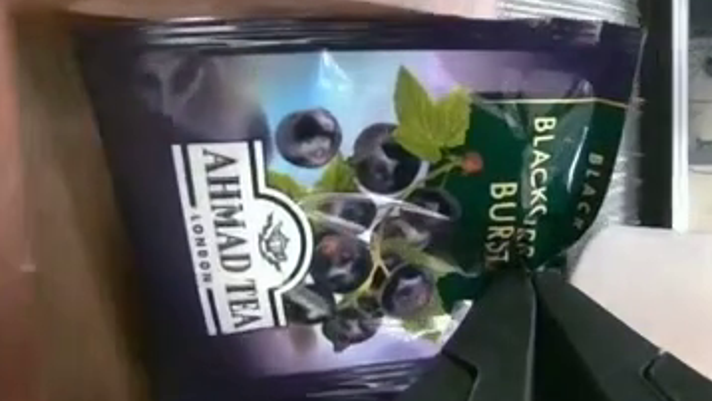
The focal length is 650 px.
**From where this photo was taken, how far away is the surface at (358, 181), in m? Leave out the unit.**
0.101

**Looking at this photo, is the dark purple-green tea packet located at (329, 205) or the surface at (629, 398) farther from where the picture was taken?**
dark purple-green tea packet located at (329, 205)

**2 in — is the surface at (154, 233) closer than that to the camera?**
no

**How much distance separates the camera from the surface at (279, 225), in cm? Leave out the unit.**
10.3

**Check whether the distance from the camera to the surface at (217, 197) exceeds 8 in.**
no

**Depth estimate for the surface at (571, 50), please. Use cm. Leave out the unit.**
9.3

